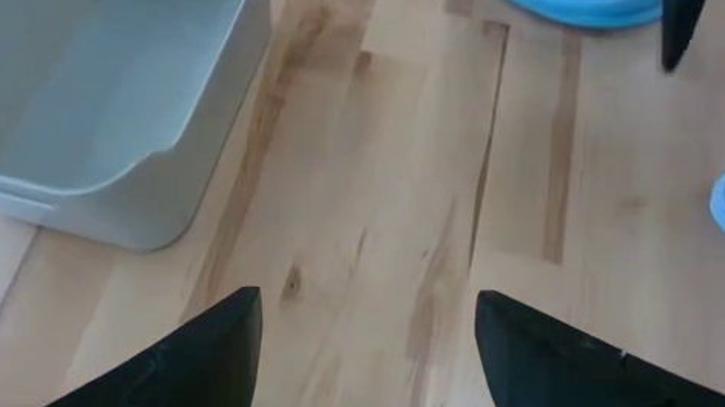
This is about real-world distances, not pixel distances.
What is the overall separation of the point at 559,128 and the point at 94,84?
0.274 metres

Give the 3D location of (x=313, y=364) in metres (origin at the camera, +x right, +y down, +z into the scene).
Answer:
(-0.023, 0.076, 0.230)

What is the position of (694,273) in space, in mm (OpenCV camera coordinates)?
(163, 35, 256)

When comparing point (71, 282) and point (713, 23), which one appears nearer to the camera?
point (71, 282)

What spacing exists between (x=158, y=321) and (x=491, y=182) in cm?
18.7

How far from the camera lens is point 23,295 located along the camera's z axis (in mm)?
239

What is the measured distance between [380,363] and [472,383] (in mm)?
43

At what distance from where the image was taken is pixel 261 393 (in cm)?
22.3

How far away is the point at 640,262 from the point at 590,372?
216 millimetres

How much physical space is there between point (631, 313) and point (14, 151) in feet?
1.109

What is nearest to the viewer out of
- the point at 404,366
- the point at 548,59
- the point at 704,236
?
the point at 404,366

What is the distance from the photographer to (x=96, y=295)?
0.789 feet

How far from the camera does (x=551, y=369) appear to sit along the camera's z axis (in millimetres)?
78

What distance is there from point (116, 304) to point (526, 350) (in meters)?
0.217

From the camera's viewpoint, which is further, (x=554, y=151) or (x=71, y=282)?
(x=554, y=151)

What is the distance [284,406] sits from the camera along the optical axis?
0.222m

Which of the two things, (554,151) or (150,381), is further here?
(554,151)

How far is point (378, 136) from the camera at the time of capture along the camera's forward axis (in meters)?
0.287

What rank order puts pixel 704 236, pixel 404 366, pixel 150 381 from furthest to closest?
pixel 704 236, pixel 404 366, pixel 150 381

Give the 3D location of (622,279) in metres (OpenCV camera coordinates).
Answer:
(0.127, 0.038, 0.254)

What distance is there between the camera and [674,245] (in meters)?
0.263

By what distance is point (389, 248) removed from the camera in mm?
257

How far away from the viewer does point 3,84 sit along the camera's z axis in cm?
26.5
